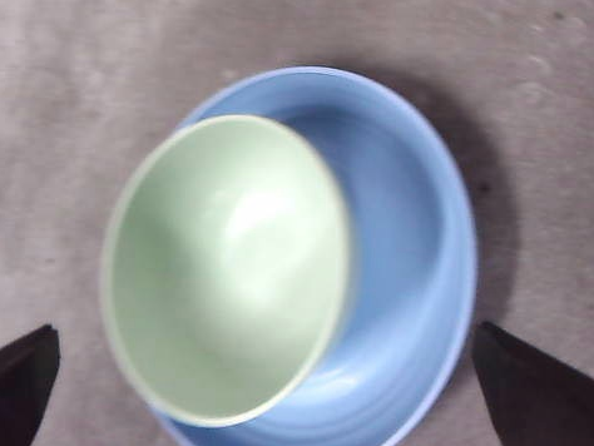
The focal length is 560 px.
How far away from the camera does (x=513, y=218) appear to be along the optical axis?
0.25 meters

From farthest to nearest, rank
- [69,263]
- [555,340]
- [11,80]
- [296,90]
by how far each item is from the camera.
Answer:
[11,80]
[69,263]
[296,90]
[555,340]

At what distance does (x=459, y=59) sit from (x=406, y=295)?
116mm

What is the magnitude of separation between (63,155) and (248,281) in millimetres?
199

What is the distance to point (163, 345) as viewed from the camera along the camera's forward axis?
0.29 meters

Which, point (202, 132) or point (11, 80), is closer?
point (202, 132)

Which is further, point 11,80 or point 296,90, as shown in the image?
point 11,80

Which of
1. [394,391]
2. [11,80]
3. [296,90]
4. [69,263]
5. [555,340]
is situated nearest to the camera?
[555,340]

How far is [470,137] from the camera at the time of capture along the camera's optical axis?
0.27 meters

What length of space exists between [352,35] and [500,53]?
0.08 m

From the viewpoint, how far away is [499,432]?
115mm

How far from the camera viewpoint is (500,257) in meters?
0.25

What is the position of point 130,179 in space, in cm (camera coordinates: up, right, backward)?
(2.9, -11.2, -37.4)

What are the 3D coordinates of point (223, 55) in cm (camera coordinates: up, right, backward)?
(10.5, -4.6, -34.9)

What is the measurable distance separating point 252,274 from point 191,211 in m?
0.05

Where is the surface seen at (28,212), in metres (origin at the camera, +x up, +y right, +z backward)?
(0.008, -0.206, -0.424)

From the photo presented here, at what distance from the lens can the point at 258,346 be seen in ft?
0.96

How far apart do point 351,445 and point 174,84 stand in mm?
243

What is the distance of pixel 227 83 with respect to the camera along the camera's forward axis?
345 mm

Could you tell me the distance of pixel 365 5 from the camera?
1.000 ft

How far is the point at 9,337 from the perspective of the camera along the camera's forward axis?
41.3 centimetres

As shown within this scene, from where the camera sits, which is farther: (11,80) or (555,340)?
(11,80)

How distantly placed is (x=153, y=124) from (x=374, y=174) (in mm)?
164
